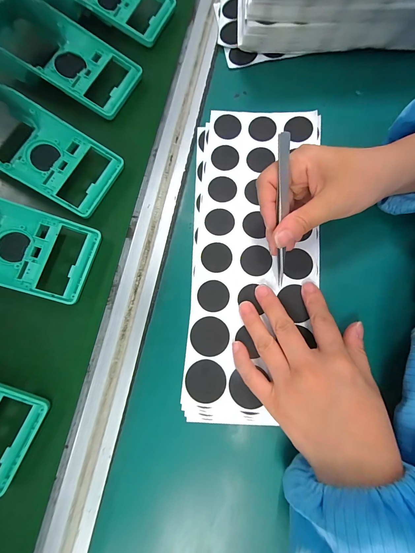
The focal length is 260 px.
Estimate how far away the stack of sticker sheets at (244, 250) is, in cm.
24.9
